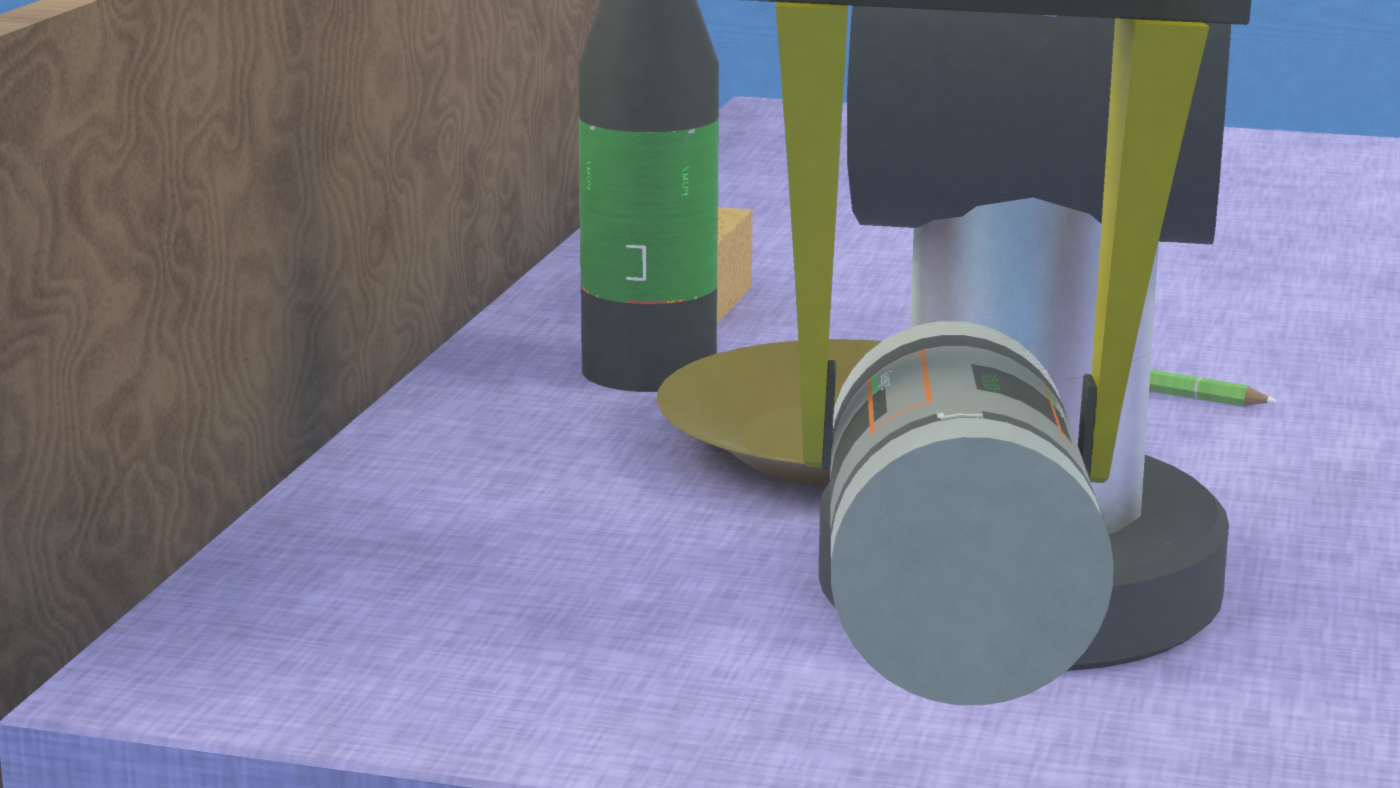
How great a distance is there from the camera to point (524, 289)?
125.2cm

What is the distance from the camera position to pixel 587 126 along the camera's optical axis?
1.08 m

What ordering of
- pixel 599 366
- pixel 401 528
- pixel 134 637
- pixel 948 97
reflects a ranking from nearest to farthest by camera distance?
pixel 948 97, pixel 134 637, pixel 401 528, pixel 599 366

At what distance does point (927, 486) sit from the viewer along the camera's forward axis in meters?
0.50

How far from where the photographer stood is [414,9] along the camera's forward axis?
49.28 inches

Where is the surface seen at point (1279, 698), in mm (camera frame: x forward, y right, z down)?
(825, 187, 98)

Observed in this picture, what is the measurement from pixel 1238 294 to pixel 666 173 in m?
0.33

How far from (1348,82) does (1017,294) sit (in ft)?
13.21

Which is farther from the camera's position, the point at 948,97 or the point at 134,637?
the point at 134,637

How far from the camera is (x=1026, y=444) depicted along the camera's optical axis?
0.50 meters

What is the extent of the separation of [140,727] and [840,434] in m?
0.32

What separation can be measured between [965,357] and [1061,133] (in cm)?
24.8

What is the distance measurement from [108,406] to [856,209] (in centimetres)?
31.8

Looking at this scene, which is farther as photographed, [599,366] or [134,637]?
[599,366]

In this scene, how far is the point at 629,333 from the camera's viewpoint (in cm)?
110.0

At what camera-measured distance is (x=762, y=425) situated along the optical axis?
41.58 inches

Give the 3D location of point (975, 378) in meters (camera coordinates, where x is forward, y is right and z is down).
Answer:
(0.548, 0.059, -0.003)

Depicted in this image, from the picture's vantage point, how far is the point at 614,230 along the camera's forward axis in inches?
42.80

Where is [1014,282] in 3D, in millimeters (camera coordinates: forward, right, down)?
(828, 102, -36)

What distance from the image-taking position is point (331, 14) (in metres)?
1.15

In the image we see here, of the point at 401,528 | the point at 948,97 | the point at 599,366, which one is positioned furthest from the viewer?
the point at 599,366

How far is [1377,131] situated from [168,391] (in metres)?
3.57

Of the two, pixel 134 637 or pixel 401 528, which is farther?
pixel 401 528
